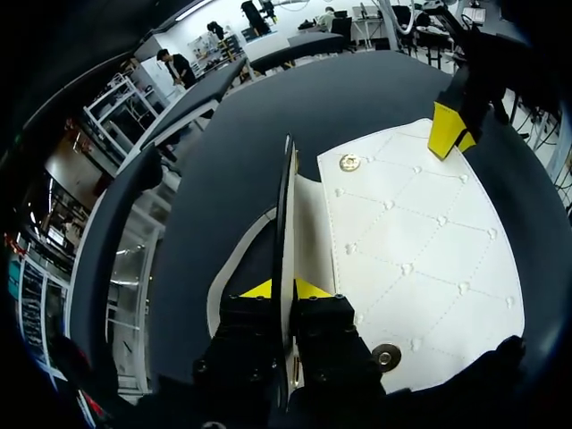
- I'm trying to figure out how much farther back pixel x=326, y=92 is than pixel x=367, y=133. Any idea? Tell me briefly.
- The gap is 4.4 in.
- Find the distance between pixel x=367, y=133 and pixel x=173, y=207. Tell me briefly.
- They're about 14.0 in apart.
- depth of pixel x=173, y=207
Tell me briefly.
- 12.6 in, roughly.
